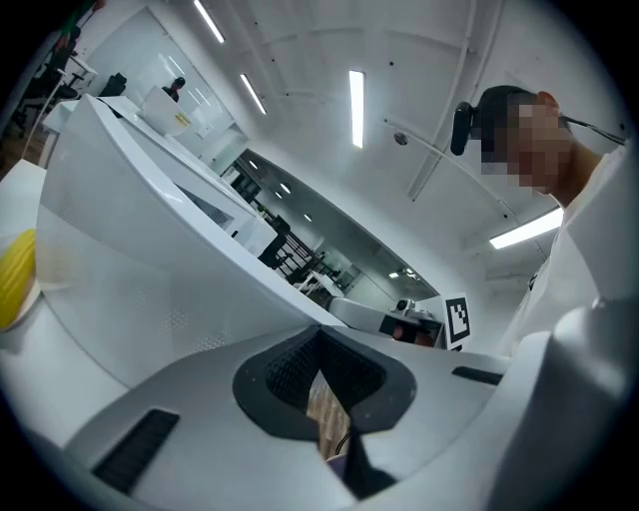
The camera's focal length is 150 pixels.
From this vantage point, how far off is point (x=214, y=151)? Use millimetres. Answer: 3750 millimetres.
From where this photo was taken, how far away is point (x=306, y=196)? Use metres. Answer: 4.969 metres.
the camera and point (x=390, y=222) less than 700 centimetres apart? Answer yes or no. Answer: Yes.
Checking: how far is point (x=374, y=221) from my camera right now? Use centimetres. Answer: 317.4 centimetres.
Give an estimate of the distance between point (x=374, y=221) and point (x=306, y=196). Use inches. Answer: 108.3 inches.
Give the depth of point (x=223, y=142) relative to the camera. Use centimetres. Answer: 375.4 centimetres.
